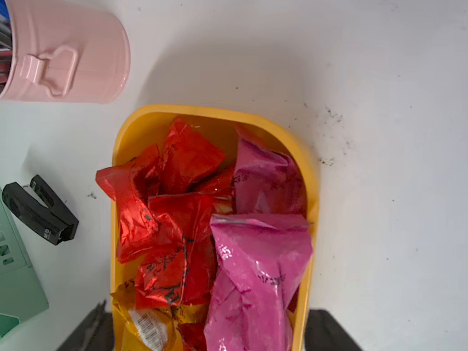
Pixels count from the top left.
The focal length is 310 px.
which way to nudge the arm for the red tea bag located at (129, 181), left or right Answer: Left.
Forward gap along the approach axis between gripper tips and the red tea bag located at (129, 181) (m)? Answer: Approx. 0.120 metres.
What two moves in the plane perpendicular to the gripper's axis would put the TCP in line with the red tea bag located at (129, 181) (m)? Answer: Left by 0.052 metres and down by 0.024 metres.
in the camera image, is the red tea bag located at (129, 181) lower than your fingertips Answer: No.
